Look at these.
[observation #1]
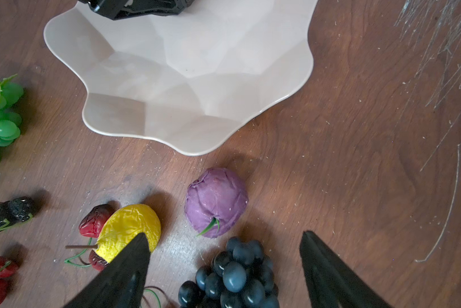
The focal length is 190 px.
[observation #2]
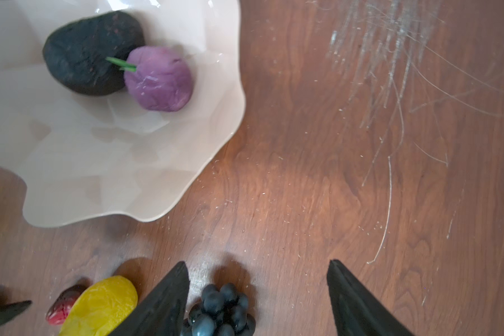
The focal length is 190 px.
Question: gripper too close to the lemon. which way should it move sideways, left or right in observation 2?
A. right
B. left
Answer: A

